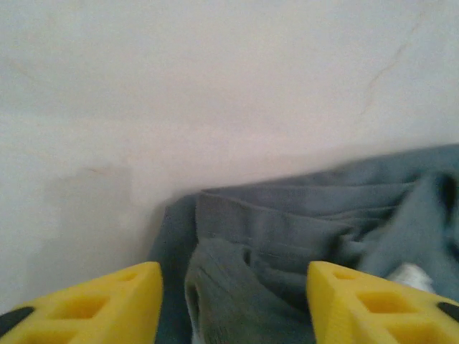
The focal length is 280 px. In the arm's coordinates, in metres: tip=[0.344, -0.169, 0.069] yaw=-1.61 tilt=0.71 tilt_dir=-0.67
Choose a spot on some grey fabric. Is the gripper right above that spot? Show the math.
Grey fabric: pixel (371, 215)
Where the gripper would land: (206, 262)
Gap right in the image: about 0.098 m
Gap up in the image: about 0.016 m
Image right, in the arm's axes = (cos(yaw), sin(yaw)) = (cos(-1.61), sin(-1.61)) = (-0.039, -0.999)
Image up, in the arm's axes = (-sin(yaw), cos(yaw)) = (0.999, -0.039)
Move = gap right * image right + gap up * image up = 0.098 * (-0.039, -0.999) + 0.016 * (0.999, -0.039) = (0.012, -0.099) m
New position = tip + move = (0.344, -0.169) + (0.012, -0.099) = (0.356, -0.268) m
Length of the move = sqrt(0.012^2 + (-0.099)^2) = 0.100 m
Lined up (within 0.02 m)? 0.100 >= 0.02, so no
